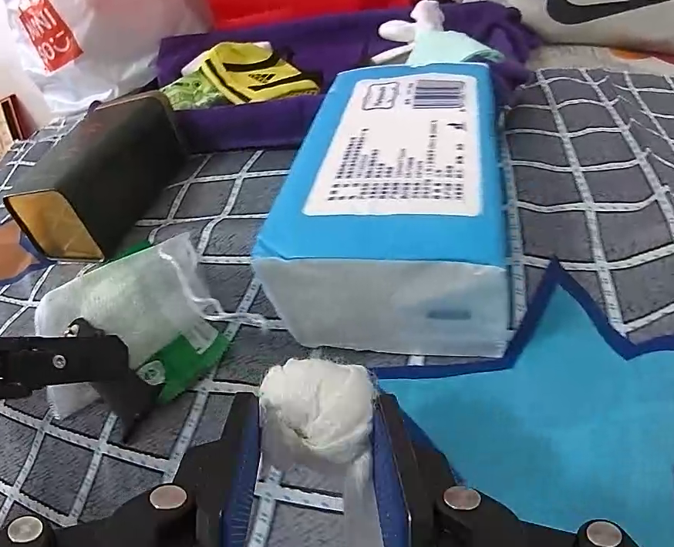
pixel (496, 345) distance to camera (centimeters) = 17.2
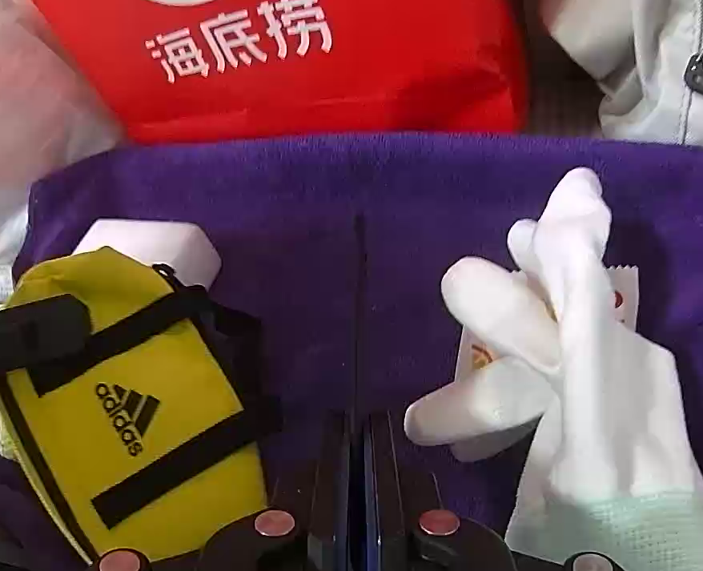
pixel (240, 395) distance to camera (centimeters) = 16.2
